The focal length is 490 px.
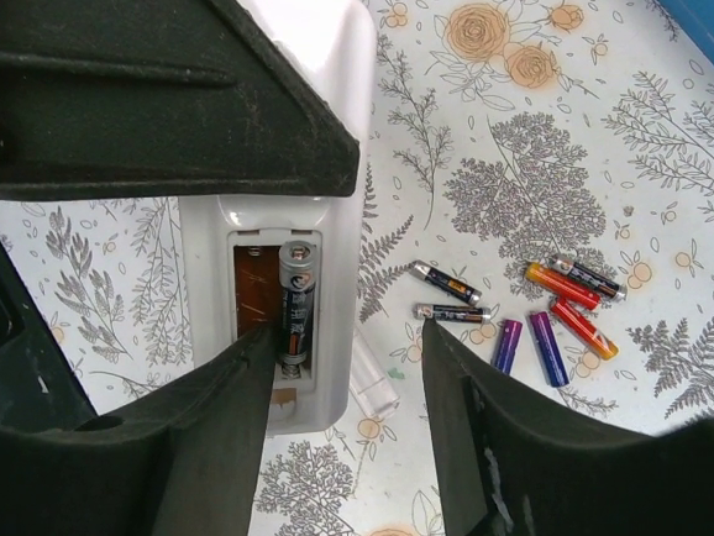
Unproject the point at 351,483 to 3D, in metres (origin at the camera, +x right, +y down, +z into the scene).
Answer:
(-0.003, 0.127, 0.284)

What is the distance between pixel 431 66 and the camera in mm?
307

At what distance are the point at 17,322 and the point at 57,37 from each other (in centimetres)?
29.4

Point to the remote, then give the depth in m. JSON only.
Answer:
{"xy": [327, 58], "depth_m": 0.108}

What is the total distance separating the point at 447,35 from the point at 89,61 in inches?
10.64

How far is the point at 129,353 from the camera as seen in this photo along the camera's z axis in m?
0.30

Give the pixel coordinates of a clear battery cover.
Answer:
[374,384]

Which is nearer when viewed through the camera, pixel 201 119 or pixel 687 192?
pixel 201 119

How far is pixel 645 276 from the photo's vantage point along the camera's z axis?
283 millimetres

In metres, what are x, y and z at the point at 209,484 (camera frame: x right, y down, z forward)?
(-0.026, 0.038, 0.083)

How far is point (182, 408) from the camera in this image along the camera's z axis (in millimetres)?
83

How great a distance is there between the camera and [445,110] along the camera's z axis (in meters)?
0.30

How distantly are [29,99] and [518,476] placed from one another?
103mm

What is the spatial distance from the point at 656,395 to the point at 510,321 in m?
0.09

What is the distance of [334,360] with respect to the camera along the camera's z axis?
147 millimetres

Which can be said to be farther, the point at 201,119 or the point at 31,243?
the point at 31,243

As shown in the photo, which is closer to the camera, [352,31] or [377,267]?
[352,31]

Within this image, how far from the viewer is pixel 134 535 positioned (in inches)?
2.38

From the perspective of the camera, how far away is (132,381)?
0.990 feet
